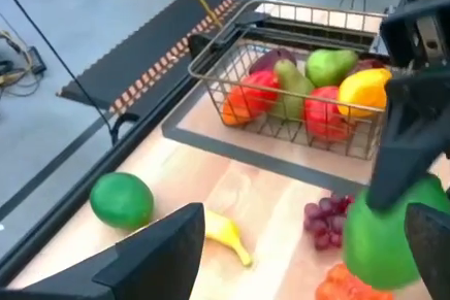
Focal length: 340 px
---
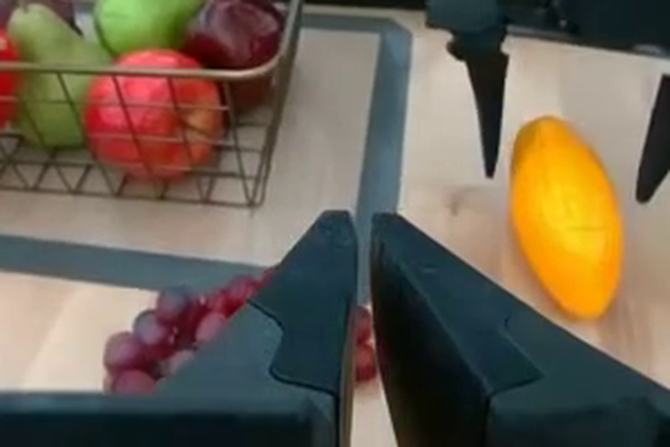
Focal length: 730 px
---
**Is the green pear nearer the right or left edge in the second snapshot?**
left

